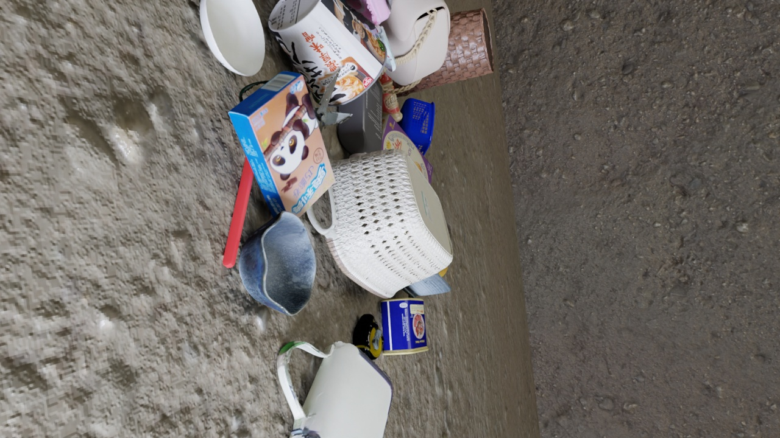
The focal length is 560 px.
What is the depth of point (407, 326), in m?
0.954
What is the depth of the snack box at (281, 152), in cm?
62.6
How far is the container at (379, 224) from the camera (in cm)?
82.9
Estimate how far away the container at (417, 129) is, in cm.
109.6
